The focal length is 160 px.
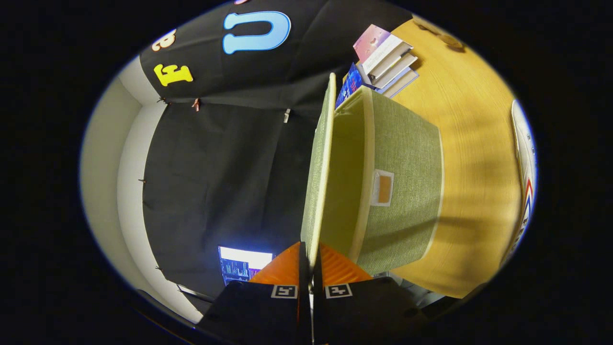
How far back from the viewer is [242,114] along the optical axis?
2.941ft

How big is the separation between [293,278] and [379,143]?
0.16 m

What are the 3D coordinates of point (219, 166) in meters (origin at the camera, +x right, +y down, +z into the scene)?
(-0.566, -0.084, 0.864)

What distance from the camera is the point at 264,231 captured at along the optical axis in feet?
2.92

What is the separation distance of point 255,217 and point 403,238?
866mm

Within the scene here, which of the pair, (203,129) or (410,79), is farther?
(203,129)

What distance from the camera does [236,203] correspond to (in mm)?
872

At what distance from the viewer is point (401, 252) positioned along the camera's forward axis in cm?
17.2

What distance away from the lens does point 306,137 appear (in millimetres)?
957

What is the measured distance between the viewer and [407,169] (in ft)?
0.55

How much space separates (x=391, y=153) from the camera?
159mm

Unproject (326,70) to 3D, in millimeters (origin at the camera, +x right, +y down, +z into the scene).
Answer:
(83, -623, 609)

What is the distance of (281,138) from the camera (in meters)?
0.93

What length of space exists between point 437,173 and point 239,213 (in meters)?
0.96

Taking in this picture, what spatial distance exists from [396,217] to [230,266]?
0.93 metres

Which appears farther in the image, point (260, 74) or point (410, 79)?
point (260, 74)

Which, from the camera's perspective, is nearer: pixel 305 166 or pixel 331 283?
pixel 331 283
